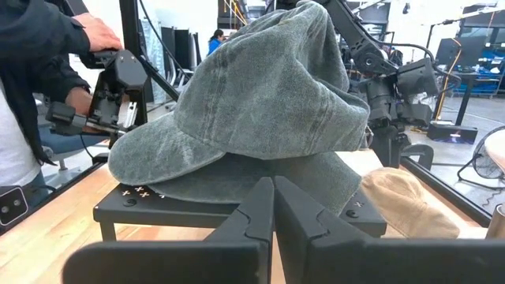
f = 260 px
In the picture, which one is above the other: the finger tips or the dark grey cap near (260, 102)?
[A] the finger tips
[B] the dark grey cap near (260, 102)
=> B
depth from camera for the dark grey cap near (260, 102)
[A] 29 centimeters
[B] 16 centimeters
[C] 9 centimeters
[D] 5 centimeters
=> B
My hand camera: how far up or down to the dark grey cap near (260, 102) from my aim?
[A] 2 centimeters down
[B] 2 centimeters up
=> B
